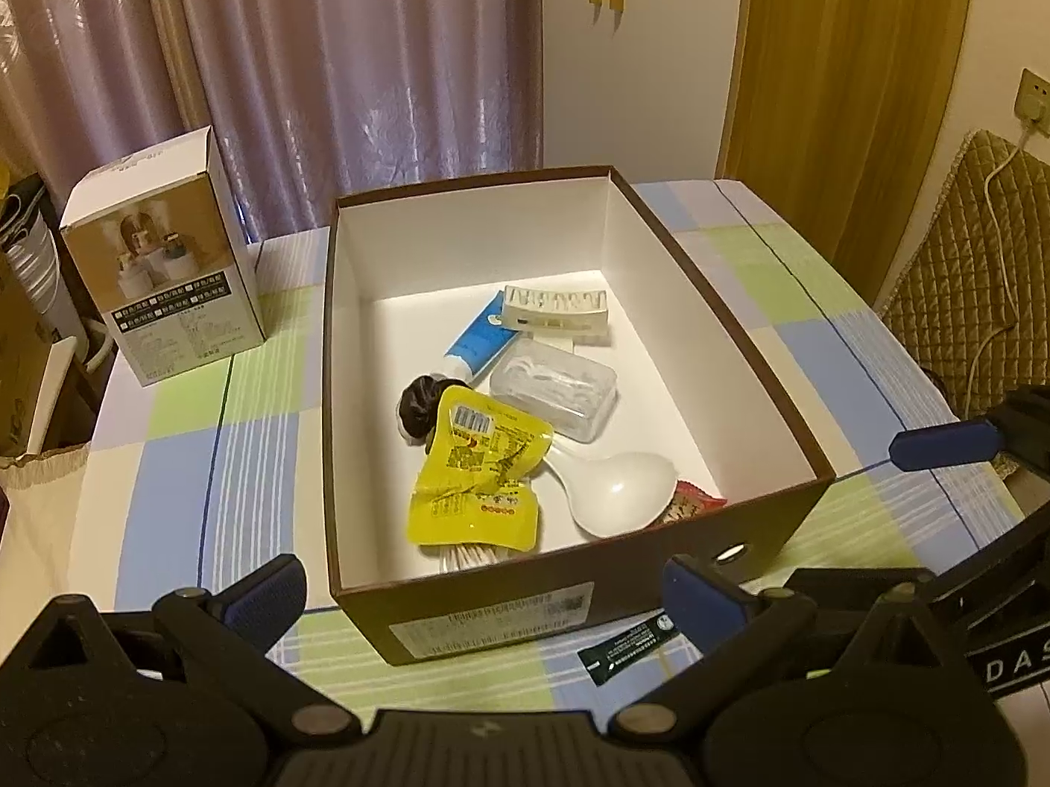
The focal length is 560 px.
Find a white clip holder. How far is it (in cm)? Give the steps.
Pixel: (555, 309)
Opposite edges: (502, 309), (607, 315)
Span in the image = sqrt((607 - 502)^2 + (315 - 309)^2) = 105 px
Real span ≈ 8.2 cm
Depth = focal length * real span / span in the image = 560 * 8.2 / 105 = 43.7 cm
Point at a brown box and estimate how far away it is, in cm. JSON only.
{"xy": [756, 406], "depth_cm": 28.9}
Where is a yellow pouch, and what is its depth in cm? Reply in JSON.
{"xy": [477, 484], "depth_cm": 33.2}
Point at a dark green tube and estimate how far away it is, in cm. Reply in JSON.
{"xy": [626, 652], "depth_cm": 28.8}
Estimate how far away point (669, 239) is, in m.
0.360
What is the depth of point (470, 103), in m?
1.262
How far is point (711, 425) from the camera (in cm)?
35.2
